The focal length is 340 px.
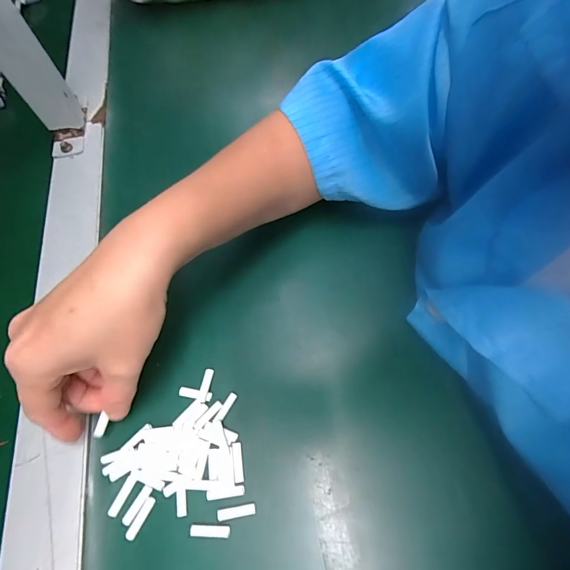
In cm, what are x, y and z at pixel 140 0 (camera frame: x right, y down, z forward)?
(-17.3, -34.0, 40.8)

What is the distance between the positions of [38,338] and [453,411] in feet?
1.223

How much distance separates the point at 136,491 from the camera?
21.4cm

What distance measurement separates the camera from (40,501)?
21.7 centimetres

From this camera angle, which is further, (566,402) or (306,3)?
(306,3)

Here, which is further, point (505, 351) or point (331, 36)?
point (331, 36)

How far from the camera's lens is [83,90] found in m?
0.426

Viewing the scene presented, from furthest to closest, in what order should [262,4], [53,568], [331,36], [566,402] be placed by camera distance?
[331,36] → [262,4] → [53,568] → [566,402]

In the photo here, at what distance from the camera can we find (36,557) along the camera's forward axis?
0.673 feet

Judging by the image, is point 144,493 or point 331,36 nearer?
point 144,493

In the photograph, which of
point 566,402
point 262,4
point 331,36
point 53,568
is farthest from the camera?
point 331,36

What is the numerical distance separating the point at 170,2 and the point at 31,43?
0.203 meters

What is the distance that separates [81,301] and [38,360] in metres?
0.035

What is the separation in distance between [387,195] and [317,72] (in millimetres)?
99

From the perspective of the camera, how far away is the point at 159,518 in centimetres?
20.7

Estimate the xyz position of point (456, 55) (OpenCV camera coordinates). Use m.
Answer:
(0.095, -0.127, 0.188)

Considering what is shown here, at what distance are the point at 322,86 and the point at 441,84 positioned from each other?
0.078 m

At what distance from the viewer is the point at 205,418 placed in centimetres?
23.0

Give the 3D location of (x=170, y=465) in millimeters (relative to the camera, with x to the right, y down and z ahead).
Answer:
(-74, 116, 219)

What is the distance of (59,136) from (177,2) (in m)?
0.231

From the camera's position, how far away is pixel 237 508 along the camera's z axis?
0.208 metres

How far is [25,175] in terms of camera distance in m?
0.438

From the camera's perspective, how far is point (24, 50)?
11.35 inches
